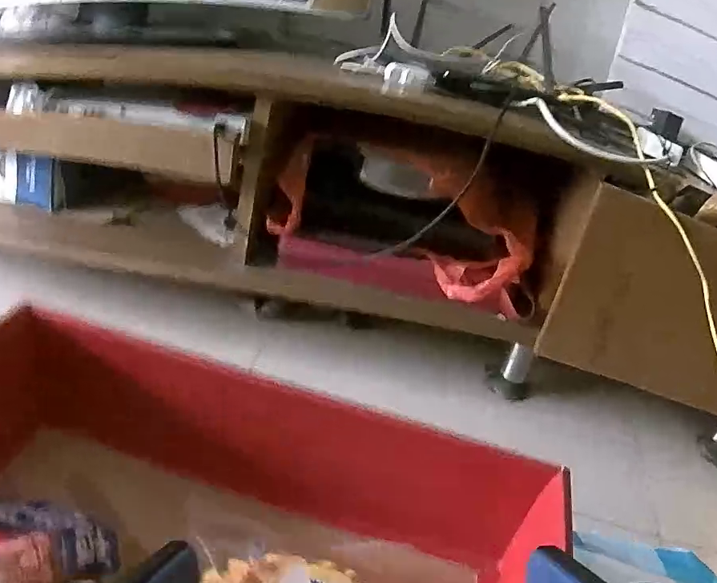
**how far away is the spot at x=566, y=11 from the spot at x=552, y=528
A. 201.7 centimetres
B. 43.5 centimetres
C. 434.2 centimetres
D. 93.7 centimetres**
D

**how far away is the spot at x=705, y=44 from the spot at x=291, y=467
A. 28.3 centimetres
B. 98.3 centimetres
C. 15.2 centimetres
D. 52.7 centimetres**
B

**how far away is the spot at x=124, y=101 from the spot at x=12, y=491
A. 208.1 centimetres
B. 60.6 centimetres
C. 112.3 centimetres**
B

**Which is nearer in depth, the spot at x=124, y=101 or the spot at x=291, y=467?
A. the spot at x=124, y=101
B. the spot at x=291, y=467**
B

**What's the distance from my viewpoint to the spot at x=566, y=11?
A. 89.9 centimetres
B. 54.8 centimetres**
A

**Give me the depth of the spot at x=552, y=528.
A. 2.7 centimetres
B. 10.9 centimetres
C. 5.5 centimetres
D. 21.6 centimetres**
D

**What's the depth of the spot at x=713, y=551 in this frame?
A. 13.9 centimetres
B. 6.4 centimetres
C. 65.2 centimetres
D. 30.1 centimetres**
C

